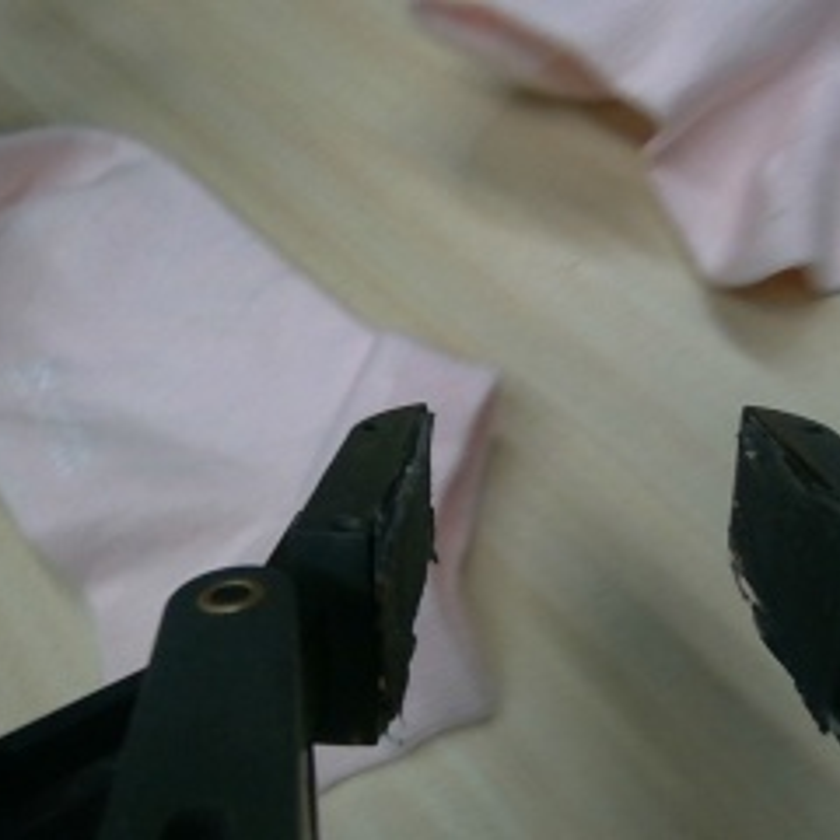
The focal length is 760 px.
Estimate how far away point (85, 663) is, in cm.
15.1
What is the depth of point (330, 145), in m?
0.194
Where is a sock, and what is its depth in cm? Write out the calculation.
Pixel: (124, 351)
Endpoints: (88, 612), (303, 276)
Size in the image = sqrt((303 - 88)^2 + (612 - 276)^2) = 399 px
Actual size: about 8.5 cm
Depth = focal length * actual size / size in the image = 760 * 8.5 / 399 = 16.2 cm
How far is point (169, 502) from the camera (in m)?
0.158
